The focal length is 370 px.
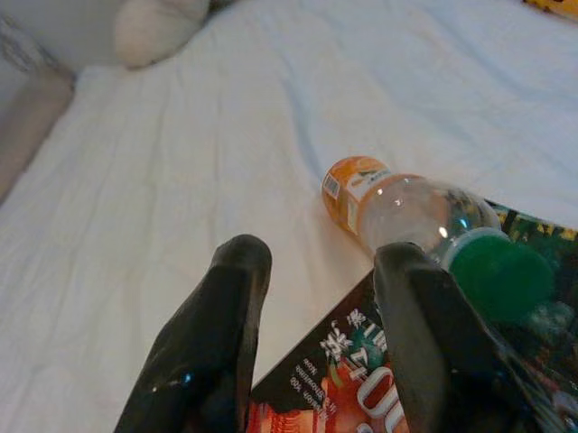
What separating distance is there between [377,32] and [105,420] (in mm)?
514

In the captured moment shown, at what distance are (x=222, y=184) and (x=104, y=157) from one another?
1.030ft

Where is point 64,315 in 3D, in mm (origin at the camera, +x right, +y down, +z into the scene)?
(-229, 96, 362)

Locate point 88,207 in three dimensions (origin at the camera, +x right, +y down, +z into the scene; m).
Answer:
(-0.283, -0.018, 0.500)

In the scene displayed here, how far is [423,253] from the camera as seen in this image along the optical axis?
93 millimetres

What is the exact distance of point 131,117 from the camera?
671 mm

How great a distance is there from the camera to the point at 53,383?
306 mm

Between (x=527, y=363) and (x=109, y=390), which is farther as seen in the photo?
(x=109, y=390)

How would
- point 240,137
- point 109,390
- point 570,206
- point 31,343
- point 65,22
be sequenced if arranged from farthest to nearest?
point 65,22 > point 240,137 > point 31,343 > point 109,390 > point 570,206

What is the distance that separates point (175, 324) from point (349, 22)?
575 mm

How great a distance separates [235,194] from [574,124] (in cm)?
28.9

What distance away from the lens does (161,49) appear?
82.3cm

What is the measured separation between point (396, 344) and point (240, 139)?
1.264 feet

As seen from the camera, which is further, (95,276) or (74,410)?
(95,276)

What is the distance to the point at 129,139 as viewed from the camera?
1.951ft

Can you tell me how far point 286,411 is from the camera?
20.3cm

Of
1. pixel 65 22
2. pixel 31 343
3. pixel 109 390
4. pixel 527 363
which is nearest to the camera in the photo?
pixel 527 363

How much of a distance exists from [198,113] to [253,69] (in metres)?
0.114

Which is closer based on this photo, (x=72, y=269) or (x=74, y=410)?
(x=74, y=410)

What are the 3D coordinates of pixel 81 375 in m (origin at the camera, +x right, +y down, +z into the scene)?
(-0.175, 0.129, 0.298)

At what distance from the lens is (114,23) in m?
0.961

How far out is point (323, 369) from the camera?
20.9cm

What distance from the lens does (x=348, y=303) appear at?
23.1 cm
